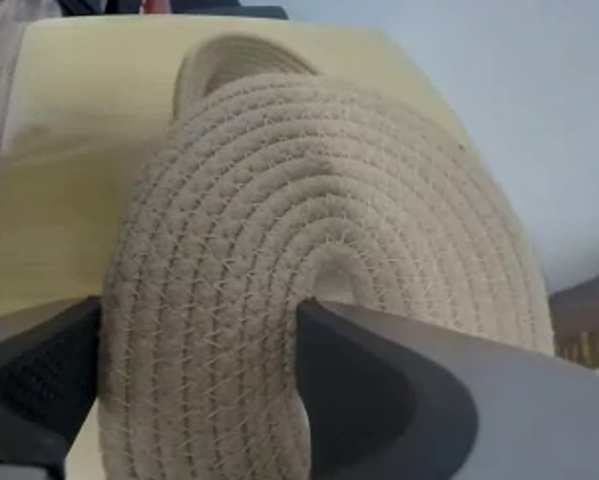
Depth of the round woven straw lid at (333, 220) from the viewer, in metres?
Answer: 0.115 m from the camera.
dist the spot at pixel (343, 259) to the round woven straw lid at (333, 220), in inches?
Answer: roughly 0.6 in
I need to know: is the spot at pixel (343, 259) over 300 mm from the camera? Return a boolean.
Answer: false
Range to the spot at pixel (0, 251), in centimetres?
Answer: Roughly 15.2 cm from the viewpoint.
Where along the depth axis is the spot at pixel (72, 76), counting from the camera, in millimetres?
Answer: Close to 207 mm.
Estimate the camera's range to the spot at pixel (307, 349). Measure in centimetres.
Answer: Roughly 10.0 cm.
